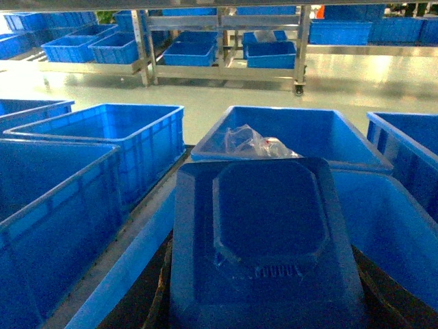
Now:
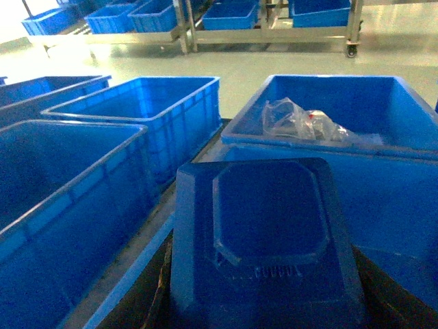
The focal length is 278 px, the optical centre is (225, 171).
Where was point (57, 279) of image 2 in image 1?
[29, 289]
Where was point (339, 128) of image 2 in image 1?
[292, 153]
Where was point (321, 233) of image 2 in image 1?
on the gripper
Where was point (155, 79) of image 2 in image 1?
[120, 106]
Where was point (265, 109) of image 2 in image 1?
[227, 135]
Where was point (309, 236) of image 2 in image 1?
on the gripper
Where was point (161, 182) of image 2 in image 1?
[130, 201]
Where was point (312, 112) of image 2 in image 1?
[268, 139]
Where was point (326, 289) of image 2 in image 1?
on the gripper
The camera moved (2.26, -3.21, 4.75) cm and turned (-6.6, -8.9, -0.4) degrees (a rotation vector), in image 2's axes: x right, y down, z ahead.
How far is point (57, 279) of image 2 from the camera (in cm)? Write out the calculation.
In image 1: (29, 289)
Lens distortion: small
With the camera's turn undone = (29, 289) rotated by (6.6, 8.9, 0.4) degrees = (93, 243)
Shift in x = 93 − 57 = 36 px
Pixels from centre = 93 − 225 = -132 px
Depth = (focal length × move right − pixels from centre × move ahead) / shift = (278 × 2.26 − (-132) × 4.75) / 36 = (628.28 − (-627)) / 36 = 1255.28 / 36 = 34.9 cm
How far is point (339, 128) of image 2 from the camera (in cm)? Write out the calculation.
In image 1: (292, 153)
Lens distortion: small
With the camera's turn undone = (292, 153) rotated by (6.6, 8.9, 0.4) degrees = (342, 119)
Shift in y = 119 − 128 = -9 px, too small to triangulate
Estimated depth ≈ 69.8 cm
